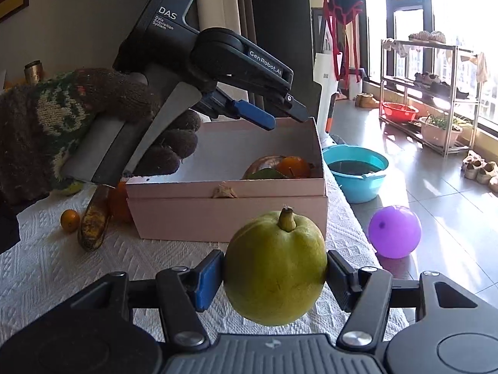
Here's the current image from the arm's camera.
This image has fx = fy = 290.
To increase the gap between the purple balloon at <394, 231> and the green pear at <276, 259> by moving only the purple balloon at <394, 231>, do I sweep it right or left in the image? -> Right
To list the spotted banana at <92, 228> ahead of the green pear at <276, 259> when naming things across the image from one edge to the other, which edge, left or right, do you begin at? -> Left
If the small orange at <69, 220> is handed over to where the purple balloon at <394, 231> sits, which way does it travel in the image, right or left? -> Right
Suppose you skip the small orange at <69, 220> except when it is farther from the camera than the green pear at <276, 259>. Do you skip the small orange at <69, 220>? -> No
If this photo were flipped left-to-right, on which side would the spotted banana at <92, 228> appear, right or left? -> Right
